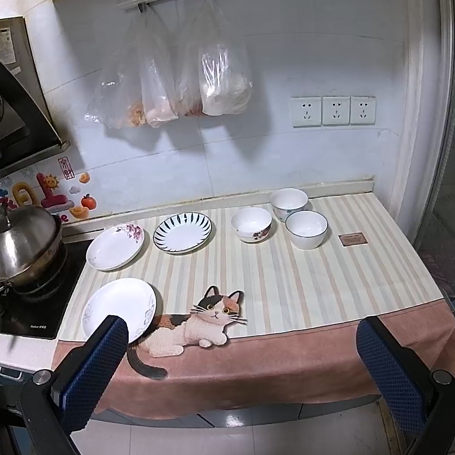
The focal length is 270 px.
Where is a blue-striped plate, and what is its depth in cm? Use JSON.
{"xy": [182, 232], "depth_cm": 81.3}
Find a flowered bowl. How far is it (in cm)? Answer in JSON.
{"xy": [251, 223], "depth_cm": 76.1}
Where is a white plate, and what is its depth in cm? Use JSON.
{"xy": [119, 308], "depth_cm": 60.5}
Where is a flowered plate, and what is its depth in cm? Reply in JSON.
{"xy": [115, 246], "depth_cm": 79.5}
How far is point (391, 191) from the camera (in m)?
0.824
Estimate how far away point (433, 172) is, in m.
0.623
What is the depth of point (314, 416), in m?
0.909
